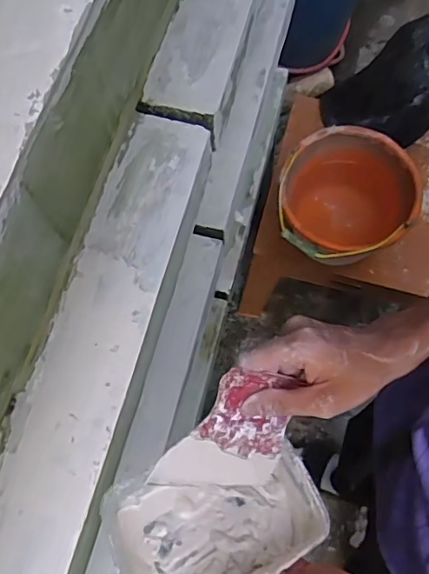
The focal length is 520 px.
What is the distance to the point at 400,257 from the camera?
1.123m

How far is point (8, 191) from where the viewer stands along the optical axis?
0.212 meters

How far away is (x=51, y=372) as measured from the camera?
18.42 inches

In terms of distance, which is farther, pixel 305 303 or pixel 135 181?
pixel 305 303

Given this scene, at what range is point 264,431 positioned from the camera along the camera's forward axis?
421 mm

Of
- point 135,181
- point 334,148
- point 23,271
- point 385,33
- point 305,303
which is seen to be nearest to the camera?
point 23,271

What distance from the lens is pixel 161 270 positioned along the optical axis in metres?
0.497

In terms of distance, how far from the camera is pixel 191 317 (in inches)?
30.24

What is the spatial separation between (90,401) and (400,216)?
0.890 metres

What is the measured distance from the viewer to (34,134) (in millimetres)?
220

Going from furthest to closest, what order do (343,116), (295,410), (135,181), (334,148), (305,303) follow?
(305,303), (343,116), (334,148), (135,181), (295,410)

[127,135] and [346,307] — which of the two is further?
[346,307]

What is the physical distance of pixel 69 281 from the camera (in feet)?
1.629

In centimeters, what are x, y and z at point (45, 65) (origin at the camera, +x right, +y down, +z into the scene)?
(-7.3, -9.6, 22.8)

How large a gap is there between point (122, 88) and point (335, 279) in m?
0.952

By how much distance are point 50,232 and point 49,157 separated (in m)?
0.037

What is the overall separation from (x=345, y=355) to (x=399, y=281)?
0.808 m

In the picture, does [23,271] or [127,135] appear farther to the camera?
[127,135]

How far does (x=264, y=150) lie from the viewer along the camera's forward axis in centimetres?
120.2

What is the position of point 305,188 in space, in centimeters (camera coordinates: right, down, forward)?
(19.8, -21.5, 111.9)

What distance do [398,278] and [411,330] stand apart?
0.756 meters

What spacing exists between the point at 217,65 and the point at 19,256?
433mm

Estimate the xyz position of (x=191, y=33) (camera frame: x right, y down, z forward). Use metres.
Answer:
(-0.026, -0.287, 0.586)
